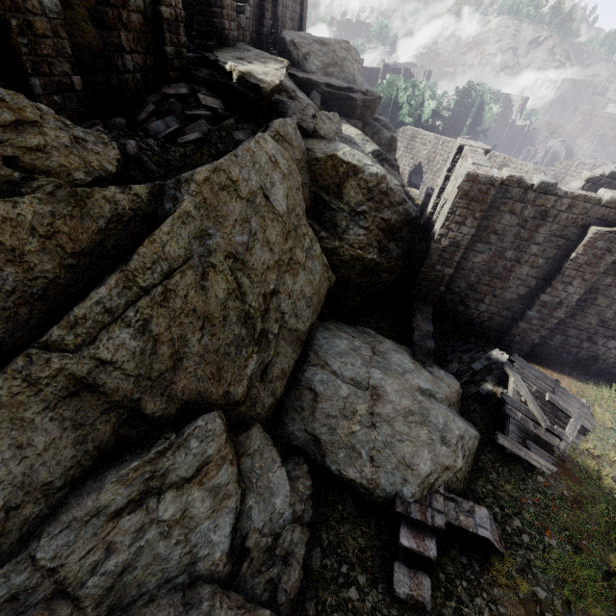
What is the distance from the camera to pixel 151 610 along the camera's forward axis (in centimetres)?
513

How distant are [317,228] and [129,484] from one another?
9.62m

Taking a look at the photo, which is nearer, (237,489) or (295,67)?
(237,489)

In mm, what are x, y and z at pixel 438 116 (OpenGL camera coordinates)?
(19730, 28903, -46594)

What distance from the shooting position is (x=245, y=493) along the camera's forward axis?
690 cm

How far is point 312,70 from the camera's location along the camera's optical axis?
18.3 meters

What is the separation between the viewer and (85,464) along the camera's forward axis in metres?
5.10

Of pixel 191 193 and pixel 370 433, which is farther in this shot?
pixel 370 433

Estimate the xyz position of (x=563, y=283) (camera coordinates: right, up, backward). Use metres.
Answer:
(10.53, 1.01, -12.70)

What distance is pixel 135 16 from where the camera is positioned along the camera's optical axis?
29.8ft

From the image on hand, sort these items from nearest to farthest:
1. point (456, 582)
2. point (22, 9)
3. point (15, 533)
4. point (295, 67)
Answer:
point (15, 533) < point (22, 9) < point (456, 582) < point (295, 67)

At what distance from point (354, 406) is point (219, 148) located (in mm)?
9062

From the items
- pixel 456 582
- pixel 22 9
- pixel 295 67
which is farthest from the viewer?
pixel 295 67

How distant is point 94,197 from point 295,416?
24.9 feet

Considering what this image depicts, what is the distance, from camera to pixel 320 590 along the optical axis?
22.8ft

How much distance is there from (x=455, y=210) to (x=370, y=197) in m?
3.43

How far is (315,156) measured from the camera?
39.2 feet

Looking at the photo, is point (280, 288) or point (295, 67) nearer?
point (280, 288)

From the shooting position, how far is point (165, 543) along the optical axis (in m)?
5.43

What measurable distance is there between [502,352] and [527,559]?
8.14 metres

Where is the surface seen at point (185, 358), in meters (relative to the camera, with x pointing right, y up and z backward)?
(-2.61, -1.08, -6.56)

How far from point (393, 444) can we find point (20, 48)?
489 inches

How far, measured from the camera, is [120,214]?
20.5ft
